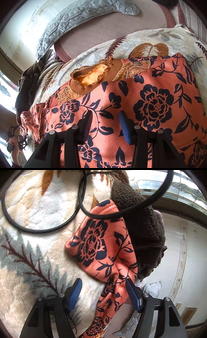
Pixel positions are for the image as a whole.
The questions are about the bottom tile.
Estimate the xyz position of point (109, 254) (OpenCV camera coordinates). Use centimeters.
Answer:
(1.3, -0.9, 14.8)

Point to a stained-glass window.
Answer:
(180, 185)

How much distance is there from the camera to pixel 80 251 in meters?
0.093

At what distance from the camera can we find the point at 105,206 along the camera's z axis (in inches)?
3.93

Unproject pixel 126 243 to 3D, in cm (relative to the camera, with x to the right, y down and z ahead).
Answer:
(4.3, -2.9, 14.4)

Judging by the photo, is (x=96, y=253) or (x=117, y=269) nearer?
(x=96, y=253)

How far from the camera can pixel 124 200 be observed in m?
0.109

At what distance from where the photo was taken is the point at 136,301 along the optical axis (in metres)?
0.069

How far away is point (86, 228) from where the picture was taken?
3.56 inches

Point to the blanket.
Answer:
(38, 209)

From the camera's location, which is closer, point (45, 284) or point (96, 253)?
point (45, 284)

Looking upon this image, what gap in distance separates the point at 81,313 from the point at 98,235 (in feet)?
0.536

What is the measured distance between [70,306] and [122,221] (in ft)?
0.483

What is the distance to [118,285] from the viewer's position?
0.546 feet

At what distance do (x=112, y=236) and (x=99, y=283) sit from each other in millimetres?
106

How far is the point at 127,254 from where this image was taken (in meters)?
0.153

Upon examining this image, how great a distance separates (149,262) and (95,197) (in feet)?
1.018

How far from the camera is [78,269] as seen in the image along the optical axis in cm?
11.0

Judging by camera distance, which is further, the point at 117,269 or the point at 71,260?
the point at 117,269
